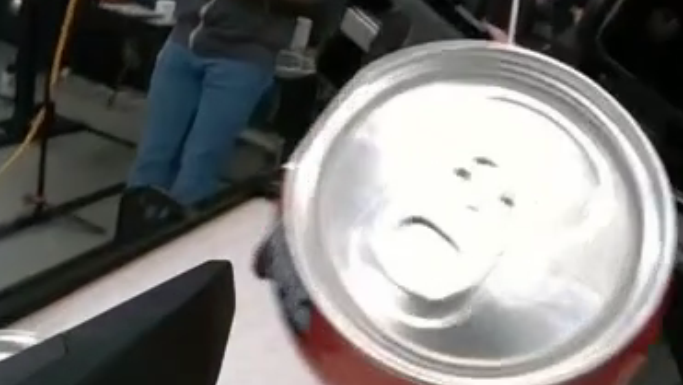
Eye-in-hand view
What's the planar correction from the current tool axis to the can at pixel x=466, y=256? right by 0.1 cm; up by 1.6 cm
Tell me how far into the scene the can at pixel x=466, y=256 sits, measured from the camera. roughly 8.6 cm
